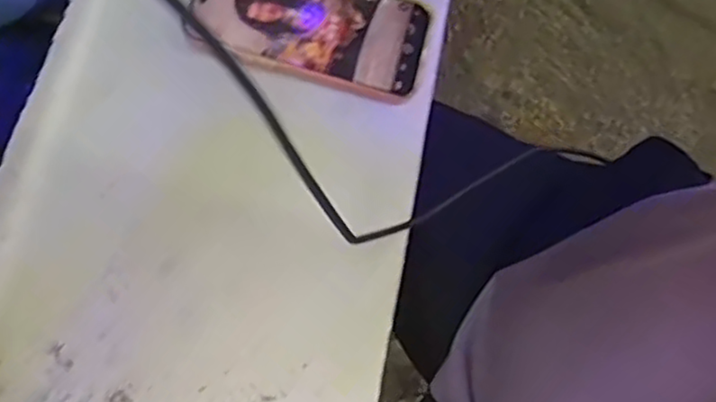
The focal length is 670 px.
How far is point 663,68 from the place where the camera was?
1607 millimetres

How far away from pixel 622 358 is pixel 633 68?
1.390 m

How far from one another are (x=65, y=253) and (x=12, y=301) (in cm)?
4.3

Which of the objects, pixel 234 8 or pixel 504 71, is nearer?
pixel 234 8

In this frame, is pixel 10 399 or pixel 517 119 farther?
pixel 517 119

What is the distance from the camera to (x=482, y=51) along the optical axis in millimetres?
1481

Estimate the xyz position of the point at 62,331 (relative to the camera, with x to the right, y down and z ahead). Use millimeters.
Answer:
(-178, 79, 382)

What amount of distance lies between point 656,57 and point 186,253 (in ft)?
4.887

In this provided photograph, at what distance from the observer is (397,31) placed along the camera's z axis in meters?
0.469

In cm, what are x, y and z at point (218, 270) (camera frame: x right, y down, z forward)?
(-8.7, 4.3, 40.6)

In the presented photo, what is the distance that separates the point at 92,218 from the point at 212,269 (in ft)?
0.273

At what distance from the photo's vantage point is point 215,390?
388mm

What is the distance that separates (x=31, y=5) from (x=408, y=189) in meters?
0.324

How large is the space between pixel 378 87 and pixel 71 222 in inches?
8.60

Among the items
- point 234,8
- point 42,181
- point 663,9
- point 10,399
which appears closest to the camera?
point 10,399

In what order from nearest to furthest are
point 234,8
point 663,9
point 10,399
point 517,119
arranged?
point 10,399, point 234,8, point 517,119, point 663,9

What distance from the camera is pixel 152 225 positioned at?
0.405m

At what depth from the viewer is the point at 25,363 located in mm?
374

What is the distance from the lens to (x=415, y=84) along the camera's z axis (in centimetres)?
47.0

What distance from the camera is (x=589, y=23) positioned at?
5.299 feet

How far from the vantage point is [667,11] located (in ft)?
5.574

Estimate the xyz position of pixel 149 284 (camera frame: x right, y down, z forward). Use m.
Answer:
(-0.129, 0.052, 0.398)
